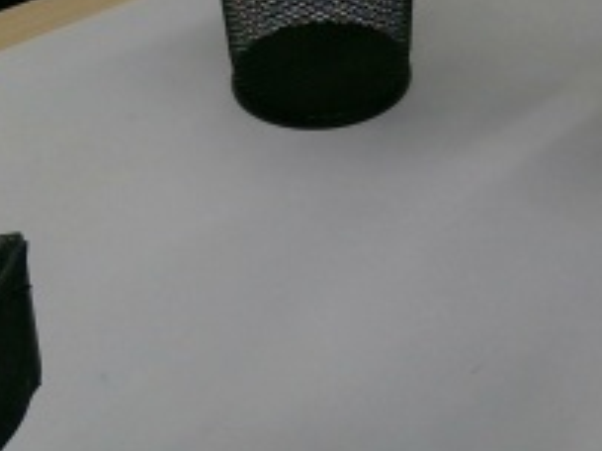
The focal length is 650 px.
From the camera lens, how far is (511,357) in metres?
0.19

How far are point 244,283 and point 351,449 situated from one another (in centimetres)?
7.0

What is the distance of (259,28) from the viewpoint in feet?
0.85

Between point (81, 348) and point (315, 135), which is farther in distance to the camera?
point (315, 135)

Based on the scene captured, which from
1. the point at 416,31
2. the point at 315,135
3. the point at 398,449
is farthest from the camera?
the point at 416,31

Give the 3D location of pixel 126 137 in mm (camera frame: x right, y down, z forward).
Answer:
(-77, -38, 285)

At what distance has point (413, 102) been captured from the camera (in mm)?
290

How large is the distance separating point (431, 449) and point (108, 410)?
93 millimetres

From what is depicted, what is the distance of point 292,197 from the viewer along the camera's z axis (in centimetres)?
24.8

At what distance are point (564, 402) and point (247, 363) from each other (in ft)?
0.30

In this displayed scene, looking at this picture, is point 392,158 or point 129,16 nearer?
point 392,158

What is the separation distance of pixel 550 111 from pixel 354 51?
0.09 metres

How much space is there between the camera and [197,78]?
1.036ft

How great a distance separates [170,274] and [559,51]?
21.4 centimetres

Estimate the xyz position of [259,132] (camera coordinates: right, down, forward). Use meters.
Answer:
(-0.018, -0.040, 0.281)

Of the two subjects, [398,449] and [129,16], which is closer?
[398,449]

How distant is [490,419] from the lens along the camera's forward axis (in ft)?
0.58

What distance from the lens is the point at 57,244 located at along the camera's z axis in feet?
0.78

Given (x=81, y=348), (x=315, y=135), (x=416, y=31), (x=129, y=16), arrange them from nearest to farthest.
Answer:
(x=81, y=348) → (x=315, y=135) → (x=416, y=31) → (x=129, y=16)

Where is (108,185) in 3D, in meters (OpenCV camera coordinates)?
(-0.078, -0.016, 0.262)

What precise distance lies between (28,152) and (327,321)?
161 mm

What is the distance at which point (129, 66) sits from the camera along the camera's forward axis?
1.081 ft

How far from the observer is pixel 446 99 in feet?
0.95
